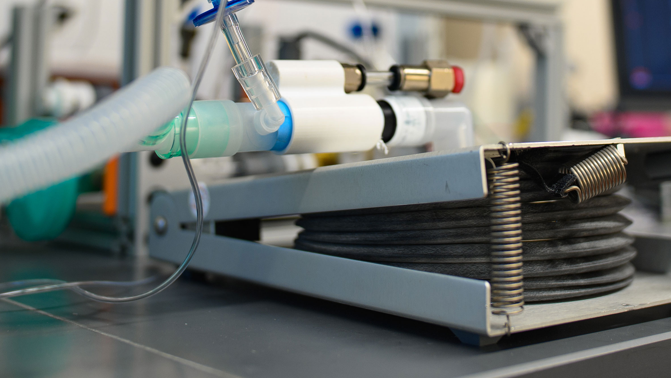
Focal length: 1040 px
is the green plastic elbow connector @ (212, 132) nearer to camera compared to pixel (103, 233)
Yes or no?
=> Yes.
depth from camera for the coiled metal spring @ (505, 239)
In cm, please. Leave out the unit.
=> 40.5
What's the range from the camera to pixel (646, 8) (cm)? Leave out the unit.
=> 100.9
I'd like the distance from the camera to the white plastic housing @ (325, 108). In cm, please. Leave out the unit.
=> 47.8
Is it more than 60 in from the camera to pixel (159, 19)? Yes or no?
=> No.
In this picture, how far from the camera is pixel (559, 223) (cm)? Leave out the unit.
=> 46.0
